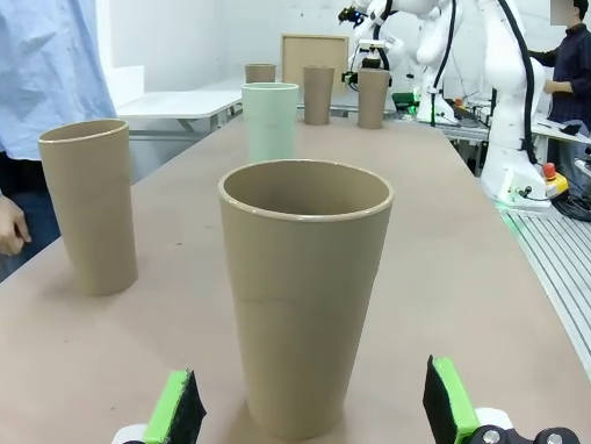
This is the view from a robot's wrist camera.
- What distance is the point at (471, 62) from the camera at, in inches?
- 124.2 in.
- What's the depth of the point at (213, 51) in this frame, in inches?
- 127.3 in.
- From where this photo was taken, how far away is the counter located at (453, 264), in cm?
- 46.2 cm.
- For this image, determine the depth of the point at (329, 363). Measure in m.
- 0.220 m.
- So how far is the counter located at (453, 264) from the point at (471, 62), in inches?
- 129.8 in.
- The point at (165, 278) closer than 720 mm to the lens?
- Yep.
